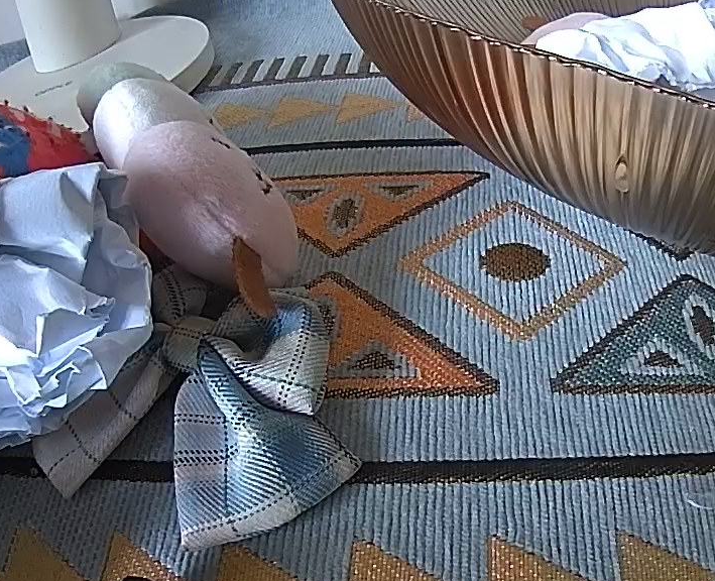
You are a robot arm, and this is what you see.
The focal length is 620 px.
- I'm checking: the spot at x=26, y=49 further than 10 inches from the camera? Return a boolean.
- True
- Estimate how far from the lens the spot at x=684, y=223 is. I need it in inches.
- 4.6 inches.
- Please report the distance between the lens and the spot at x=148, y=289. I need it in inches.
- 4.8 inches.
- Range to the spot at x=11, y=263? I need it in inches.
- 4.2 inches.
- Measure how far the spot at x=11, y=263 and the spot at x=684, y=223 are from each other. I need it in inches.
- 5.3 inches.
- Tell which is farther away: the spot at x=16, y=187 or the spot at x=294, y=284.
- The spot at x=294, y=284.
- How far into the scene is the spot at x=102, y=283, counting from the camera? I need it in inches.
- 4.5 inches.
